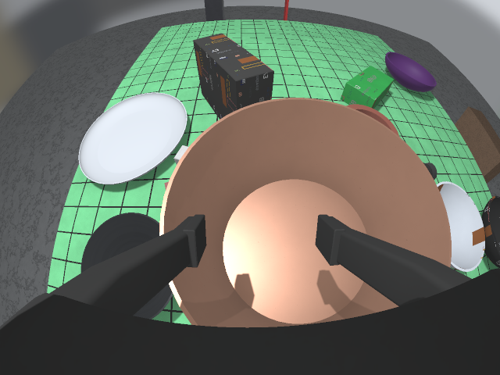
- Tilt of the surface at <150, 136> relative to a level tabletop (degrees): 0°
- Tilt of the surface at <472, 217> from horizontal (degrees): 62°
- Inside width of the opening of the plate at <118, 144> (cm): 19.2 cm
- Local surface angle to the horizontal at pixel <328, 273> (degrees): 0°
